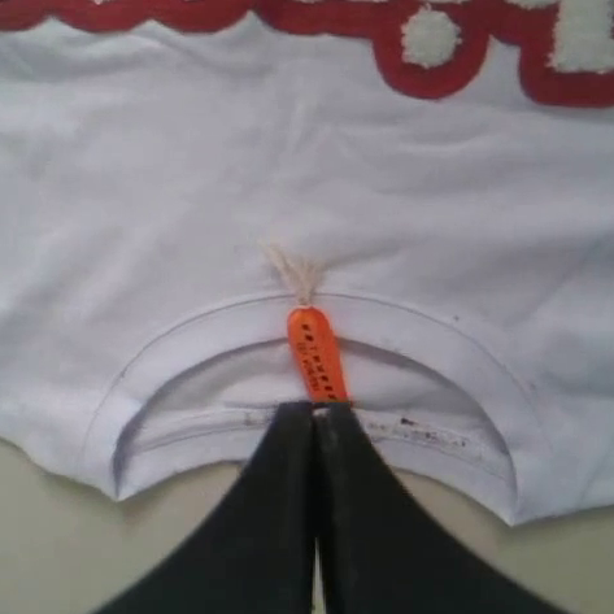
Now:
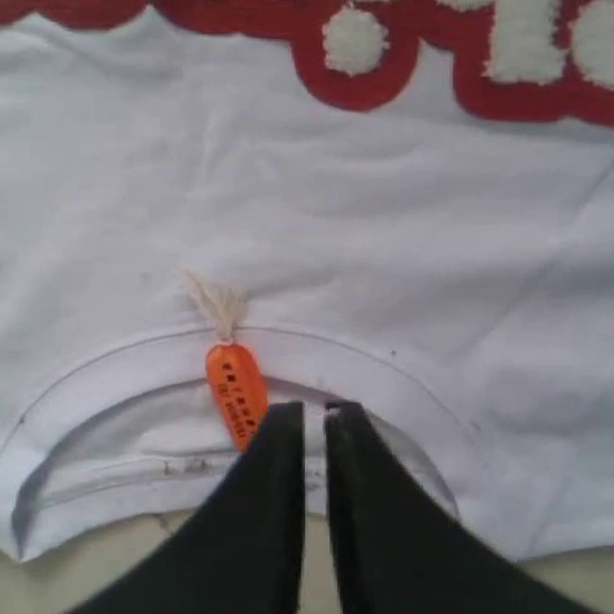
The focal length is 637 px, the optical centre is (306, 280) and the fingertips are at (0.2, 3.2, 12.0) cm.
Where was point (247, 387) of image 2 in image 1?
[322, 347]
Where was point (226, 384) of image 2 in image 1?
[305, 343]
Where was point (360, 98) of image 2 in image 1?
[433, 87]
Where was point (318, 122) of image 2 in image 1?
[395, 110]
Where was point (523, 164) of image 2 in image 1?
[583, 146]
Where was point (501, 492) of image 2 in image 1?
[554, 449]
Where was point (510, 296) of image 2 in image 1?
[567, 267]
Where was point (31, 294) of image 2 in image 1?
[136, 262]
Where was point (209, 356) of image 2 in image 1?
[290, 318]
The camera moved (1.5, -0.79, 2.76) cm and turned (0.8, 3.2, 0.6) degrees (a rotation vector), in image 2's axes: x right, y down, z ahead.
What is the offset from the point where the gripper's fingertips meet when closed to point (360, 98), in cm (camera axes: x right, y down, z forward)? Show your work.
In image 1: (433, 87)
Lens distortion: small
With the camera's turn undone = (433, 87) rotated by (-0.8, -3.2, -0.6) degrees = (394, 97)
Parallax in x = 394 − 360 = 34 px
Pixels from centre = 394 − 306 = 88 px
Depth = (focal length × move right − pixels from centre × move ahead) / parallax = (637 × 1.5 − 88 × 2.76) / 34 = (955.5 − 242.88) / 34 = 712.62 / 34 = 21.0 cm
Right of the camera = (x − centre x) × depth / focal length = (360 − 306) × 21.0 / 637 = 1.8 cm
Down from the camera = (y − centre y) × depth / focal length = (98 − 280) × 21.0 / 637 = -6.0 cm
Offset = (right, down, depth) − fingertips = (1.8, -6.0, 21.0) − (0.2, 3.2, 12.0) = (1.6, -9.2, 9.0) cm
Between the fingers? no
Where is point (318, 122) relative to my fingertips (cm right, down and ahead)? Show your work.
In image 1: (395, 110)
Lens distortion: small
With the camera's turn undone = (395, 110) rotated by (-0.8, -3.2, -0.6) degrees = (357, 120)
Parallax in x = 357 − 318 = 39 px
Pixels from centre = 357 − 306 = 51 px
Depth = (focal length × move right − pixels from centre × move ahead) / parallax = (637 × 1.5 − 51 × 2.76) / 39 = (955.5 − 140.76) / 39 = 814.74 / 39 = 20.9 cm
Right of the camera = (x − centre x) × depth / focal length = (318 − 306) × 20.9 / 637 = 0.4 cm
Down from the camera = (y − centre y) × depth / focal length = (122 − 280) × 20.9 / 637 = -5.2 cm
Offset = (right, down, depth) − fingertips = (0.4, -5.2, 20.9) − (0.2, 3.2, 12.0) = (0.2, -8.4, 8.9) cm
Between the fingers? no
